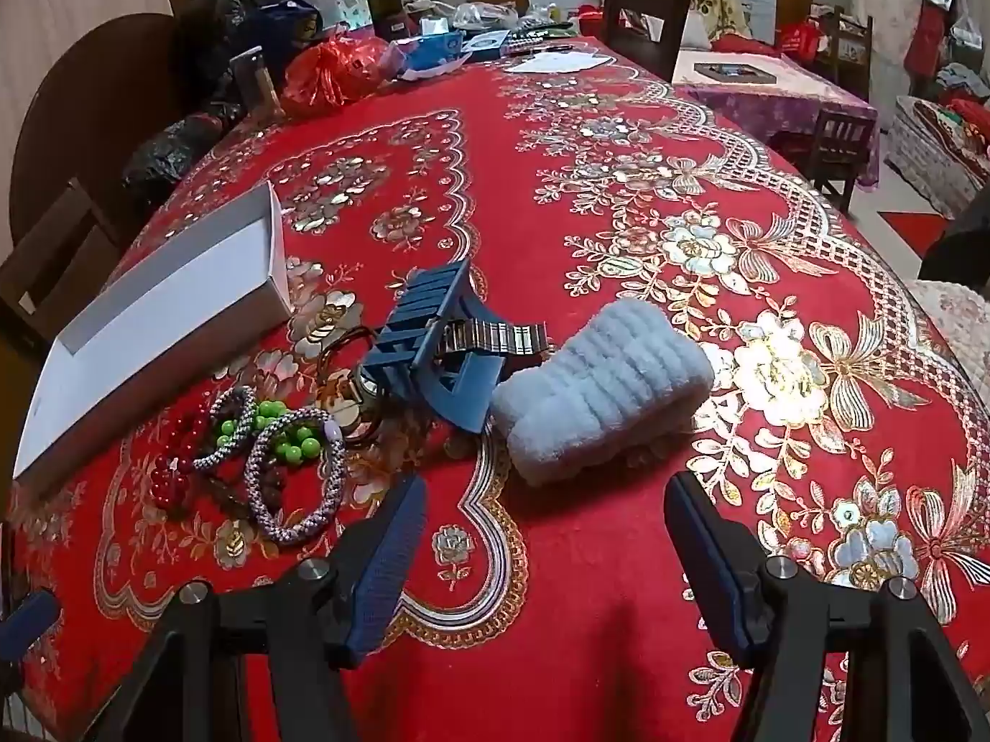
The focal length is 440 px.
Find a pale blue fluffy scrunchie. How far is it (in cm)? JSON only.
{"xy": [599, 388], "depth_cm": 15.7}
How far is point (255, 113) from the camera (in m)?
0.667
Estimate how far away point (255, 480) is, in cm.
16.8
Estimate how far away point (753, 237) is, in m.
0.262
